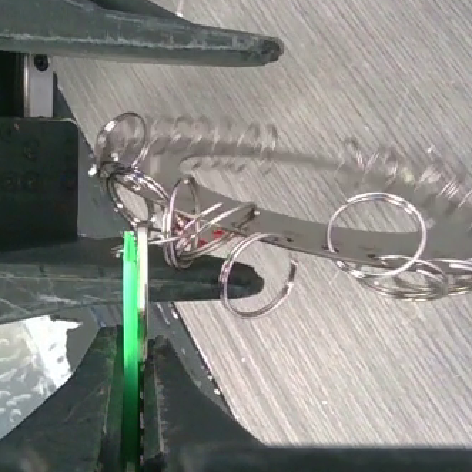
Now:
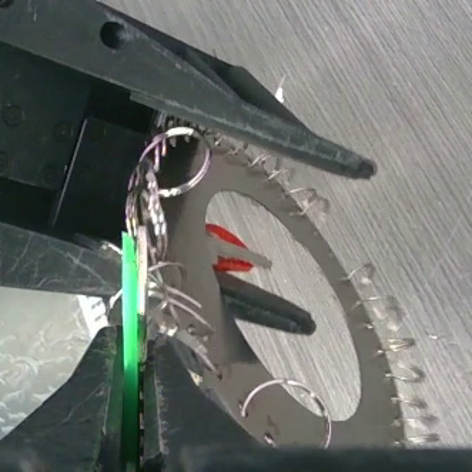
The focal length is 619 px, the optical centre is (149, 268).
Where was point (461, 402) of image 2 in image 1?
[410, 353]
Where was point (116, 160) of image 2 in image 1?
moved
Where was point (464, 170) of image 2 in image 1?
[389, 86]
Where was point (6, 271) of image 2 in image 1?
moved
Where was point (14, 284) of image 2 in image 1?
moved
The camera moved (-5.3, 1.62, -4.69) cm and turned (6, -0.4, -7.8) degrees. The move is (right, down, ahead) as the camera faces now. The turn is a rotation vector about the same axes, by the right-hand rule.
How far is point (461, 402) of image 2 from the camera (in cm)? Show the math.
Same point in image 1: (410, 353)
Lens distortion: small
Corrected for the turn = (410, 353) rotated by (-6, 0.4, 7.8) degrees = (402, 457)
Shift in x = 402 - 461 = -59 px
Pixels from centre = 402 - 149 = 253 px
Depth = (focal length × move right - pixels from centre × move ahead) / shift = (619 × (-5.3) - 253 × (-4.69)) / (-59) = (-3280.7 - (-1186.57)) / (-59) = -2094.13 / (-59) = 35.5 cm
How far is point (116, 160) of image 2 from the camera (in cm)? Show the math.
Same point in image 1: it moved, so can't triangulate
Depth by eye ≈ 19.8 cm
